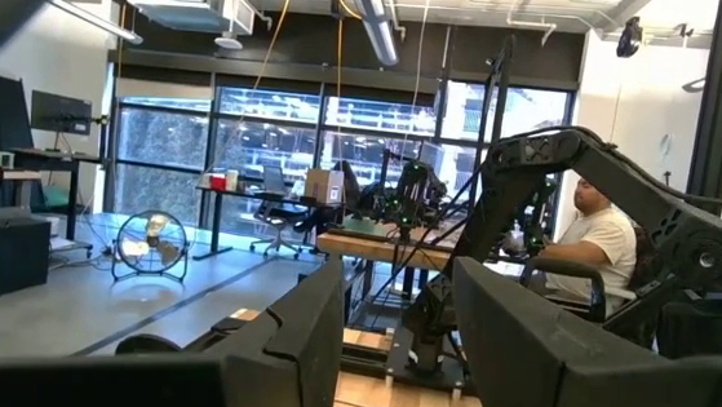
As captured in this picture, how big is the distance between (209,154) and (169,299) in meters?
2.334

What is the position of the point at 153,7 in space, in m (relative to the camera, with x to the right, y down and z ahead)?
(-2.276, -2.148, 4.562)

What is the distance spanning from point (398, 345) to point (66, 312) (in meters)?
2.924

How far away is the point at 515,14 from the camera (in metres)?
4.220

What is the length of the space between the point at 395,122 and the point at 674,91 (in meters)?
2.682

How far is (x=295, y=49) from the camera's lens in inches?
193.68

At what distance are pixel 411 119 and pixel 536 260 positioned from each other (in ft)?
14.011

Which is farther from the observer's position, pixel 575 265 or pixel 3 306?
pixel 3 306

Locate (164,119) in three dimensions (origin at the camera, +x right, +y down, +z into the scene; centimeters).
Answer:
(-243.2, -103.9, 517.9)

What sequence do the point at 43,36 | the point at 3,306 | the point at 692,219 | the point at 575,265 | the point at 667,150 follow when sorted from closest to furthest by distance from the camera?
the point at 692,219
the point at 575,265
the point at 3,306
the point at 667,150
the point at 43,36

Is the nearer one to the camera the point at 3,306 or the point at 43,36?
the point at 3,306

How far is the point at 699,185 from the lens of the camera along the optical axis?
0.593m

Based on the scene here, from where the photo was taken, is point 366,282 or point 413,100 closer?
point 366,282

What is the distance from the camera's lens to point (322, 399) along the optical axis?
0.075m

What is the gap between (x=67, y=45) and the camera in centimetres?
475.0

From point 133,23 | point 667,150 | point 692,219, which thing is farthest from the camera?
point 133,23

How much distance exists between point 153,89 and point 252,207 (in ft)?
6.596

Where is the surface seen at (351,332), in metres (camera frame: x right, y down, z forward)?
(-0.018, 0.263, 0.849)

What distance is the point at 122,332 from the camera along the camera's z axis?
2.594 meters

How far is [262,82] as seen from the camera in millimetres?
5014

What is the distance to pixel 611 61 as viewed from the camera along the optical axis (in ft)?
13.367

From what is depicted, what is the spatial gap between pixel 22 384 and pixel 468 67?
16.215ft

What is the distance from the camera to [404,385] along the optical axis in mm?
666
